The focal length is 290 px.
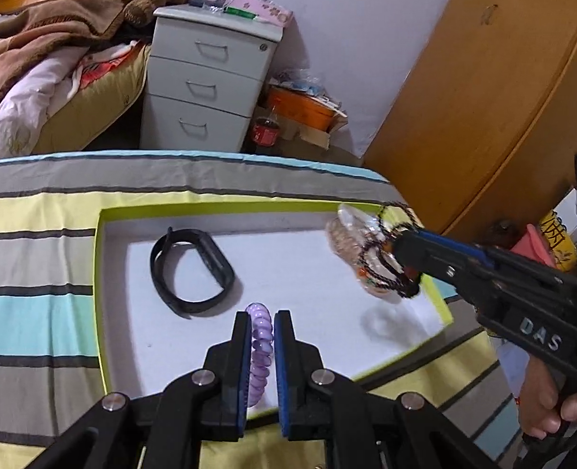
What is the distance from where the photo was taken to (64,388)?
4.51 inches

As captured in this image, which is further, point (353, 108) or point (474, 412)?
point (353, 108)

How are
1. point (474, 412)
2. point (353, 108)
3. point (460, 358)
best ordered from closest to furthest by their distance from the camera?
point (474, 412)
point (460, 358)
point (353, 108)

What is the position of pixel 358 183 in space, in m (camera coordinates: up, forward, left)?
(0.071, 0.396, -0.098)

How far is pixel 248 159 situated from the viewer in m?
0.331

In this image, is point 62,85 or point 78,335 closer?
point 78,335

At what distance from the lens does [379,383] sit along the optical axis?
0.203 meters

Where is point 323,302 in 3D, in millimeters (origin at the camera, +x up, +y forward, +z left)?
(-56, 234, -29)

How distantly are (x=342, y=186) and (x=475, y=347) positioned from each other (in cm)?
26.3

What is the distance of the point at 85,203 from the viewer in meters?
0.205

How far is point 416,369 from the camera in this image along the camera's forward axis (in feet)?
0.736

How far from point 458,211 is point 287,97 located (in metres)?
0.765

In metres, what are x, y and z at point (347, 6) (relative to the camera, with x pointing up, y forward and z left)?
(0.998, 0.980, -0.286)

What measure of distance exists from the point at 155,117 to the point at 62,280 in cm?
91.3

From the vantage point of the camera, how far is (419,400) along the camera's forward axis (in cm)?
6.3

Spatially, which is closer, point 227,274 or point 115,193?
point 227,274

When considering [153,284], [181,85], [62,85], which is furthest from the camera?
[181,85]

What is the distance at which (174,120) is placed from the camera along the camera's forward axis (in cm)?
90.8

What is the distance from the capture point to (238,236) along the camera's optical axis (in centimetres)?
24.5

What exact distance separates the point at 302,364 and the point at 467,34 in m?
1.205

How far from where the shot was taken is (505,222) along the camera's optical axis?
0.700m

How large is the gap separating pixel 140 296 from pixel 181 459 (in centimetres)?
15.5

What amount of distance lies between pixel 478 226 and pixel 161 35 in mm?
1109
